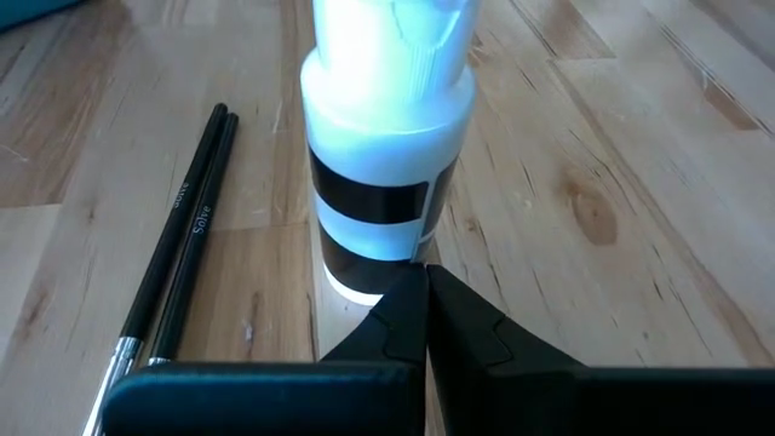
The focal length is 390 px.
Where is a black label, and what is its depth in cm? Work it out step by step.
Position in the image: (369, 199)
Edge pixels: (313, 178), (422, 209)
Size in the image = √((422 − 313)² + (209 − 178)²) = 113 px
True size ≈ 2.5 cm
Depth = focal length × true size ÷ size in the image = 390 × 2.5 ÷ 113 = 8.6 cm
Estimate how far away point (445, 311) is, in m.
0.079
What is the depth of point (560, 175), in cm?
16.6
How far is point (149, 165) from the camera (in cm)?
15.4
